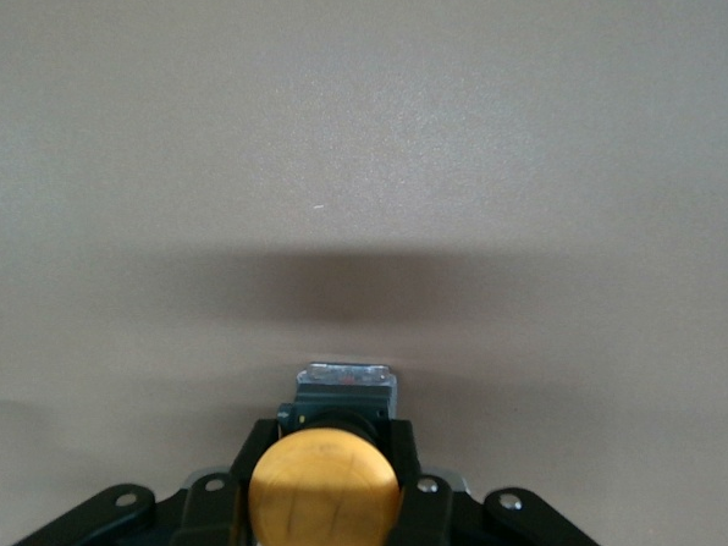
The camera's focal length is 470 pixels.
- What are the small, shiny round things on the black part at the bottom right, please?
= Metal screws or bolts
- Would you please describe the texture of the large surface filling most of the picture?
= Fine, speckled grain
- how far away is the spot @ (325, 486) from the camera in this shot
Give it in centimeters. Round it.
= 12
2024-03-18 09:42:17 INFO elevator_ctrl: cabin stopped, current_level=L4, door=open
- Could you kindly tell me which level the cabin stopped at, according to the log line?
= The cabin stopped at level L4.
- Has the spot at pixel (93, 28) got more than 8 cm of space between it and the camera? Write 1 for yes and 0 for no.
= 1
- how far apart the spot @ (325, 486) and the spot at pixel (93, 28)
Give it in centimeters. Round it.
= 19
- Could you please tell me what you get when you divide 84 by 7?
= 12
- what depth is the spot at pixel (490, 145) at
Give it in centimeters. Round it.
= 18
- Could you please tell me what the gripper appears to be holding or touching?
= A round yellow-orange object
